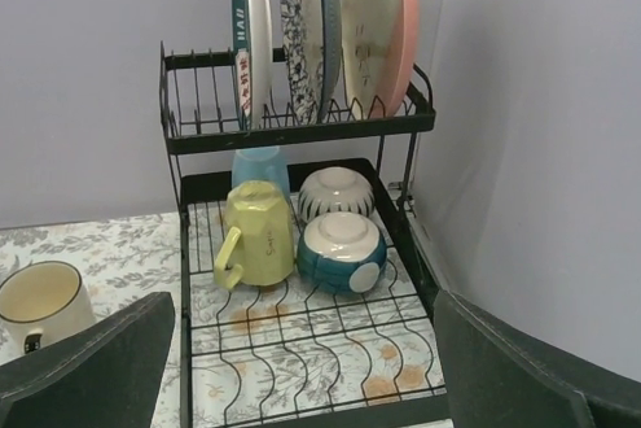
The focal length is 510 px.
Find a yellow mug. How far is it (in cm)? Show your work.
Pixel: (255, 257)
Endpoints: (253, 180), (253, 284)
Span in the image = 284 - 180 = 104 px
Real span ≈ 12.6 cm
Depth = focal length · real span / span in the image = 510 · 12.6 / 104 = 61.8 cm
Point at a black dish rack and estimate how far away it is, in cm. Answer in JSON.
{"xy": [289, 365], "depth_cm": 56.7}
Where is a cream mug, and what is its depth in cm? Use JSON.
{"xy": [42, 304], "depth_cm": 56.4}
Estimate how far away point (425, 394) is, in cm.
53.4
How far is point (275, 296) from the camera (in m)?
0.637
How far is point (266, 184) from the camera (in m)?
0.600
